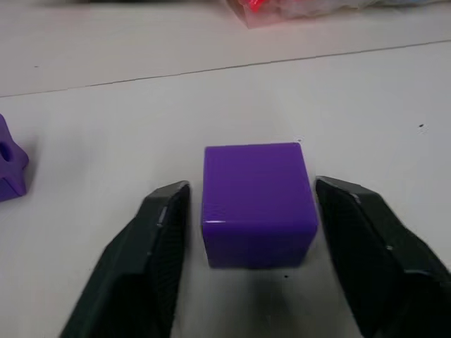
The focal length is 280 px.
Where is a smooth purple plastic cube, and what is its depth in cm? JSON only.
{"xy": [258, 203], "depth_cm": 7.7}
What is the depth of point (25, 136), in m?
0.138
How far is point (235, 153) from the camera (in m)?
0.090
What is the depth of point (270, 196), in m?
0.078
